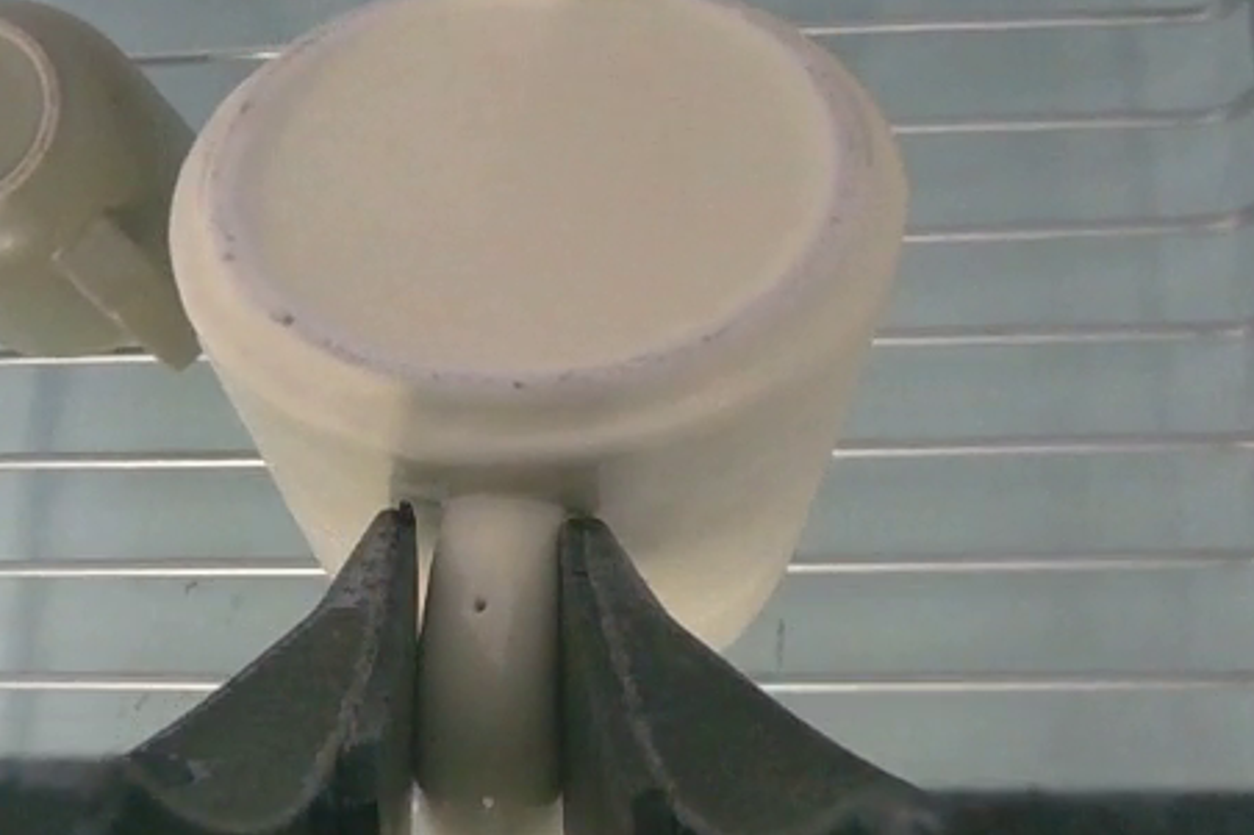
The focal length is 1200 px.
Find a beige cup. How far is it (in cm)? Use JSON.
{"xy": [9, 137], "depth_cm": 21.8}
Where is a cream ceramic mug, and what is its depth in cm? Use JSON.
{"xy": [542, 206], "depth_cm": 14.0}
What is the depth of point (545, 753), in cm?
11.9
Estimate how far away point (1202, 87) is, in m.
0.30
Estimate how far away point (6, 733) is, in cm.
29.6
